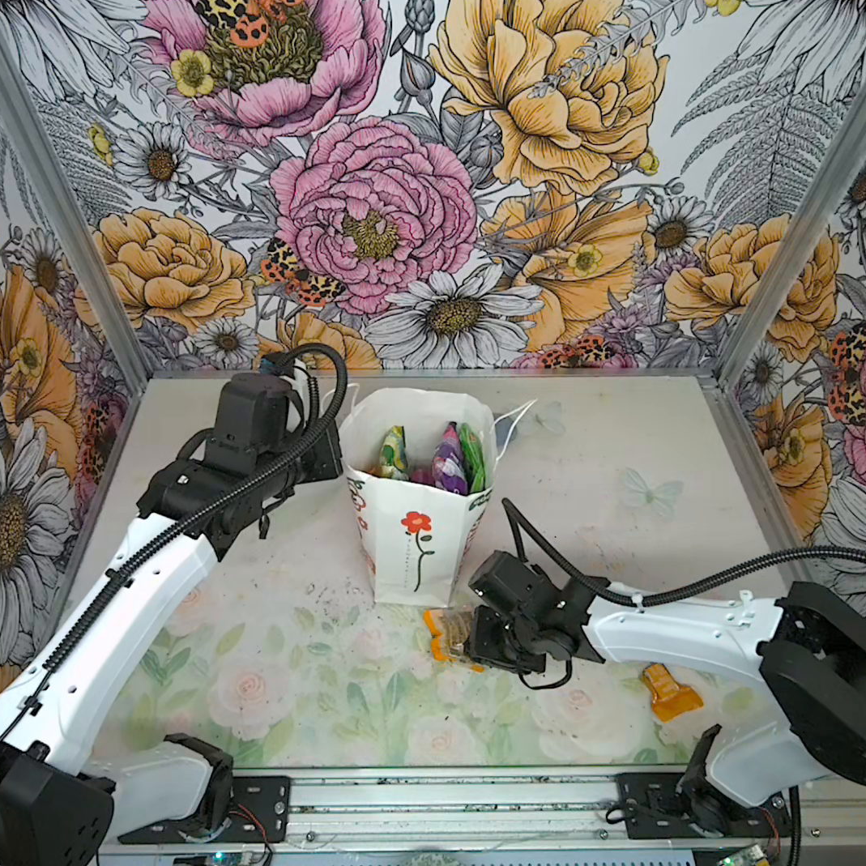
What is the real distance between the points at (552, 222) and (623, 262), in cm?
16.1
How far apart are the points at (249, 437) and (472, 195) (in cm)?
63.0
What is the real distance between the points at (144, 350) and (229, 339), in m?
0.173
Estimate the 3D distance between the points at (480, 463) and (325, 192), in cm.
50.3
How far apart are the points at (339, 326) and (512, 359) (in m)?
0.359
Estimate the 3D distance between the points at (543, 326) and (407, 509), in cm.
57.9
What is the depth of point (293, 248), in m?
1.049
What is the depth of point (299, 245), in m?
1.043
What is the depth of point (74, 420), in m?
1.026
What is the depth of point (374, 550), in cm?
82.5
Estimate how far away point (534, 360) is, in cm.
125.9
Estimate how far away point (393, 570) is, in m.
0.857
